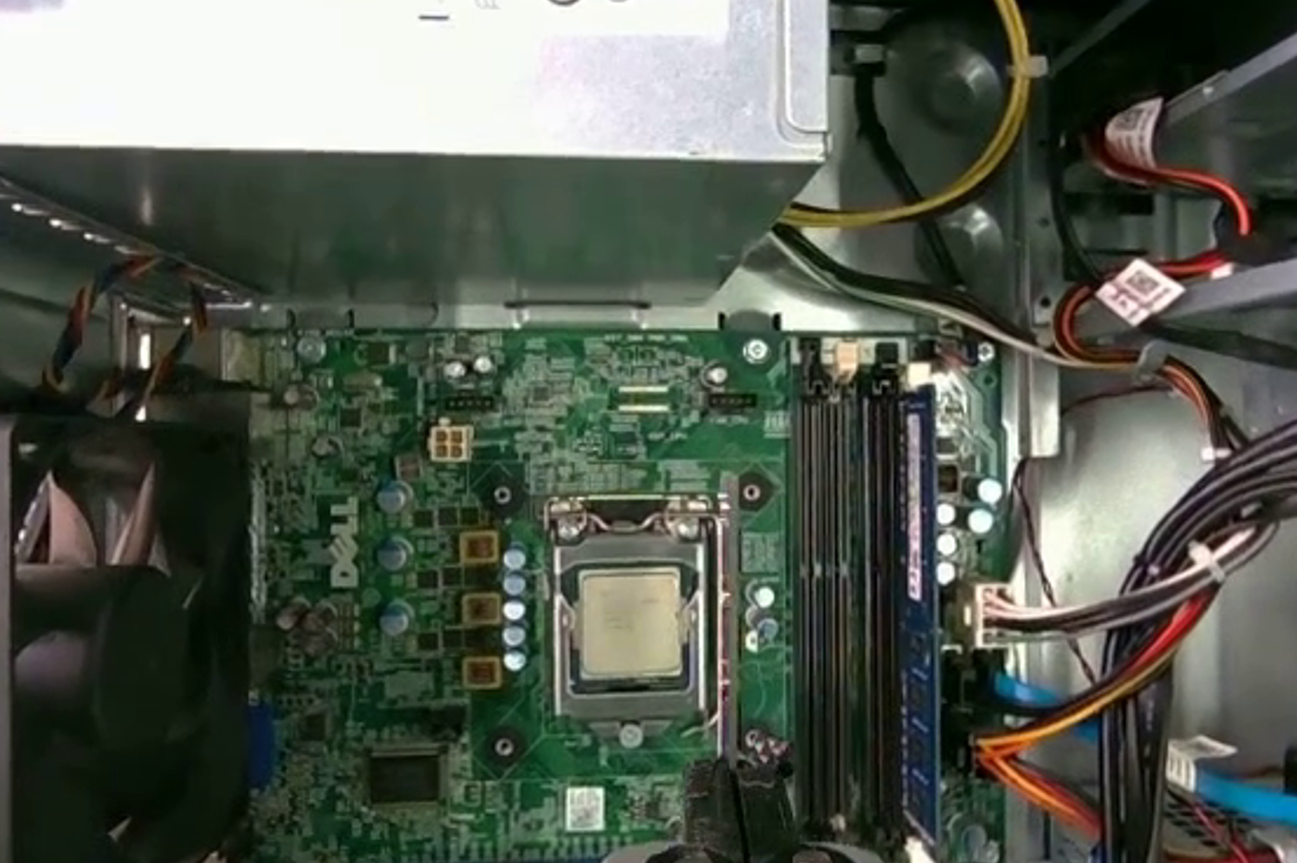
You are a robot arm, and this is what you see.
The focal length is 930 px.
If I poke the black fan on its right side, will it slide toward the centre of the photo?
A. yes B. no
B
Suppose the robot picks up the black fan, then the processor socket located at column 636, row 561. Which way does its hand move between the picks, left or right?
A. left B. right
B
If a second camera were placed far out along the first camera's view direction, facing back at it, which object would it see as more distant, the black fan or the processor socket?
A. the processor socket B. the black fan
B
